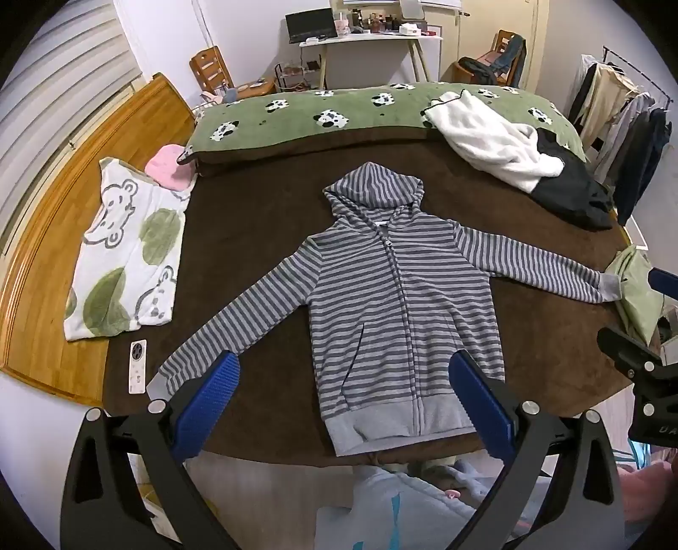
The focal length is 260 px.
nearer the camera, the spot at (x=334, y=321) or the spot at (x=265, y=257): The spot at (x=334, y=321)
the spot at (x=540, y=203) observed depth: 26 inches
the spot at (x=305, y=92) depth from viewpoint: 35 inches
